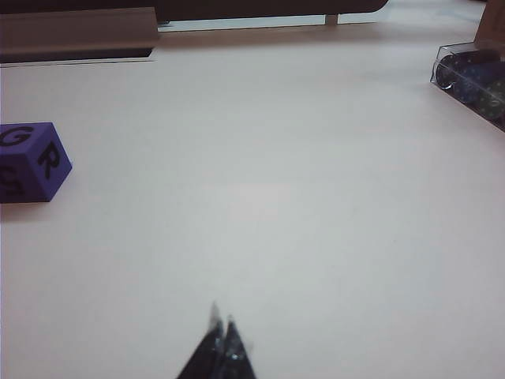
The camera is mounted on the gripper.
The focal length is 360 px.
The lateral move that lines the hand up with the purple end block is 175 millimetres to the left.
In the pointing direction, the distance still to close between the jaws and the purple end block is 194 millimetres.
